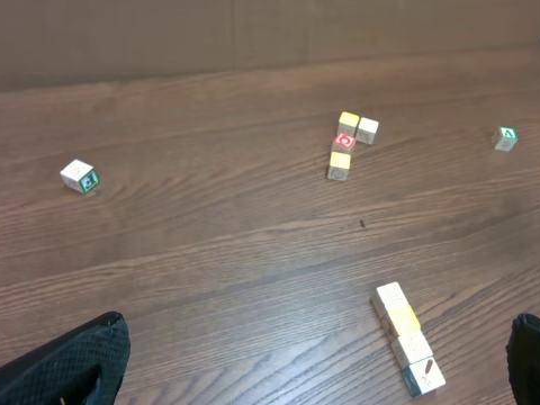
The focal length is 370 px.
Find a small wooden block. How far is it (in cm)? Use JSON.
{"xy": [422, 376], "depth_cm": 38.7}
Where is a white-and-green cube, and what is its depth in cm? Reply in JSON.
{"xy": [80, 176], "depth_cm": 47.9}
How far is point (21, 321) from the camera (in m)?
0.392
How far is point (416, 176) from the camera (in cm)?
60.4
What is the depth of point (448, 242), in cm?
53.1
